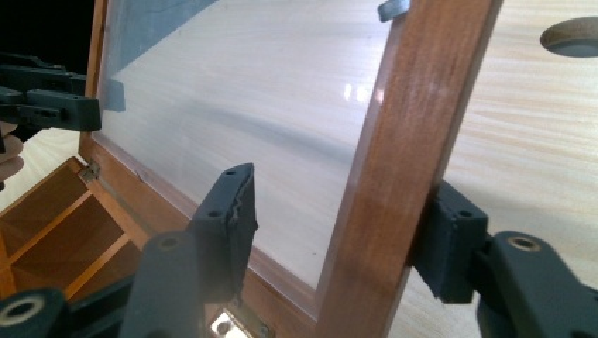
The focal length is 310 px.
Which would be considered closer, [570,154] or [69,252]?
[570,154]

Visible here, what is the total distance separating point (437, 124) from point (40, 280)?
23.8 cm

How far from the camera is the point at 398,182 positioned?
73 mm

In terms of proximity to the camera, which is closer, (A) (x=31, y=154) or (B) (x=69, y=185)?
(B) (x=69, y=185)

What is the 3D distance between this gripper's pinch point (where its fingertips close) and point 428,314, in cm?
8.0

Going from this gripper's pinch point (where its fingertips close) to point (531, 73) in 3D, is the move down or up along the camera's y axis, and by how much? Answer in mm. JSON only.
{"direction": "up", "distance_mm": 71}

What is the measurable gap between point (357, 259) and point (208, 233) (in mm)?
39

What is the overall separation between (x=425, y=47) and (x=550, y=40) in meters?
0.228

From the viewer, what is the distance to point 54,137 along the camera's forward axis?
16.38 inches

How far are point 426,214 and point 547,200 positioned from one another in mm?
119

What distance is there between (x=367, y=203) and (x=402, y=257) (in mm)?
15

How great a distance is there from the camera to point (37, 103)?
0.193 meters

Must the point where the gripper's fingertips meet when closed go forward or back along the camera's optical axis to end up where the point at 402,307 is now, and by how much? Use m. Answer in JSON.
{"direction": "forward", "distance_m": 0.029}

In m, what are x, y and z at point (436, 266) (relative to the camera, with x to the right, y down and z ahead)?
(0.033, 0.024, 0.074)

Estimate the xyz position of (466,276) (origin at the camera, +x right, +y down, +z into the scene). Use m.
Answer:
(0.039, 0.025, 0.072)

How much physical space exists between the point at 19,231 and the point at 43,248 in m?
0.053

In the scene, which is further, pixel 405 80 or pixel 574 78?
pixel 574 78

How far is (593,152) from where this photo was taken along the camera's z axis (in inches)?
6.23

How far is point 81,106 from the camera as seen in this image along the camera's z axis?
19.6cm

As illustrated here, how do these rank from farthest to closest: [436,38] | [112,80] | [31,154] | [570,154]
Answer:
[31,154] → [112,80] → [570,154] → [436,38]

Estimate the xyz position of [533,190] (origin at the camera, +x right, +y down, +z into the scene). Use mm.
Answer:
(121, 11, 156)

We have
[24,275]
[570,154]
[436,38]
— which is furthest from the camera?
[24,275]

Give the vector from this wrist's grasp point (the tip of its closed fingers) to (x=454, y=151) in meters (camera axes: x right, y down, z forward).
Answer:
(0.087, -0.017, 0.074)

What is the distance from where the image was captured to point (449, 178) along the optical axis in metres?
0.176

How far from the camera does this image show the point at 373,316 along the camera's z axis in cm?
7.7

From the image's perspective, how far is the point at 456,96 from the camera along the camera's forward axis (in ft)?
0.219

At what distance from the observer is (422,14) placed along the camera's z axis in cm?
6.8
